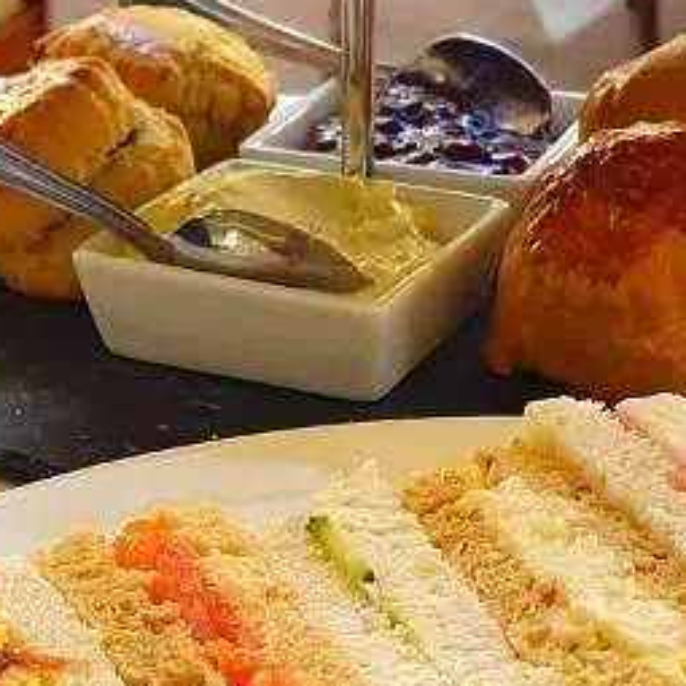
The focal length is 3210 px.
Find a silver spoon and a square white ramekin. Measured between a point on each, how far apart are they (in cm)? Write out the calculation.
Silver spoon: pixel (55, 189), depth ≈ 74.5 cm
Square white ramekin: pixel (299, 316), depth ≈ 73.0 cm
Difference across the image ≈ 6.5 cm
Depth difference = 74.5 - 73.0 = 1.5 cm
Straight-line distance = √(difference across the image² + depth difference²) = √(6.5² + 1.5²) = 6.7 cm
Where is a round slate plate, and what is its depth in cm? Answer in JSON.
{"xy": [117, 404], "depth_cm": 73.3}
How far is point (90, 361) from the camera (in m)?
0.75
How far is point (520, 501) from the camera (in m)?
0.66
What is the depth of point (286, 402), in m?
0.74
